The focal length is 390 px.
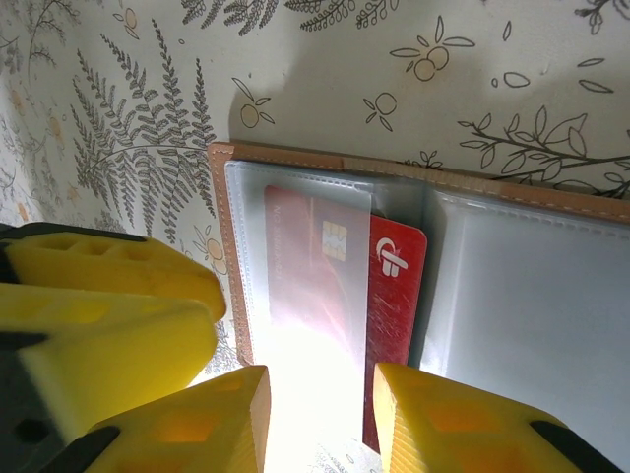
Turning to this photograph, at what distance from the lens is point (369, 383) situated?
125 mm

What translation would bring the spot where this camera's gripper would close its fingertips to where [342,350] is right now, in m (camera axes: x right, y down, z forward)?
(0.007, 0.002, 0.034)

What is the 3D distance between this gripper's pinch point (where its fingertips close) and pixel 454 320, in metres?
0.037

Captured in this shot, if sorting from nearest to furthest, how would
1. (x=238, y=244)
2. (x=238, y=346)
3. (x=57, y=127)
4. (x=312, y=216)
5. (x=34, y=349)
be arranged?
(x=34, y=349)
(x=312, y=216)
(x=238, y=244)
(x=238, y=346)
(x=57, y=127)

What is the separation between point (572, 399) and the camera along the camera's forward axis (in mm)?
89

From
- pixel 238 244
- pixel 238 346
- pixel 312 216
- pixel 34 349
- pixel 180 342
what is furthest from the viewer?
pixel 238 346

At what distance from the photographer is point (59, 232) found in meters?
0.127

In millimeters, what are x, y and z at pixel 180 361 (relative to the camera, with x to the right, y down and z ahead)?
(-33, 30, 92)

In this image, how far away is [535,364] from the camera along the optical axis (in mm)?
91

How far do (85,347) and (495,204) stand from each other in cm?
9.2

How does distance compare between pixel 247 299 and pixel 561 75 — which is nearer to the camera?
pixel 561 75

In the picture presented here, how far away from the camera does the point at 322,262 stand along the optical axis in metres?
0.117

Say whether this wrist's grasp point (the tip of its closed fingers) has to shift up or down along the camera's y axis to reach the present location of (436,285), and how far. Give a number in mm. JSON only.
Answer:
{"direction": "up", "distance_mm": 23}

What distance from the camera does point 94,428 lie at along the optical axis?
64 millimetres

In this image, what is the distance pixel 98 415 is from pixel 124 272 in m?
0.046

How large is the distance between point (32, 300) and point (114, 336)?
0.024 m

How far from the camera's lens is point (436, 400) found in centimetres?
7.1

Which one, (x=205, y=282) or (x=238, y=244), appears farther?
(x=238, y=244)

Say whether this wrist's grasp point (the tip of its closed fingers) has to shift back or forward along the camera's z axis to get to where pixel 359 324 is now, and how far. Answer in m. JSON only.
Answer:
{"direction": "forward", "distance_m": 0.023}

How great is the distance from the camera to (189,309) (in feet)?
0.310

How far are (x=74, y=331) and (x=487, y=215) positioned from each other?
9.3cm

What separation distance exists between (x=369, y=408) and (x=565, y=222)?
0.285 ft

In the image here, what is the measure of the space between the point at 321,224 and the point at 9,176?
371 mm

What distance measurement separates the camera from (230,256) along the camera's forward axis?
15.9 cm

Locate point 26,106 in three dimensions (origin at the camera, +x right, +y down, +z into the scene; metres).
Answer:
(-0.200, -0.088, 0.260)

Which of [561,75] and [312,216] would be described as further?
[312,216]

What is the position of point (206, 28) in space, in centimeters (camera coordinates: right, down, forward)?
(-3.8, -7.1, 13.0)
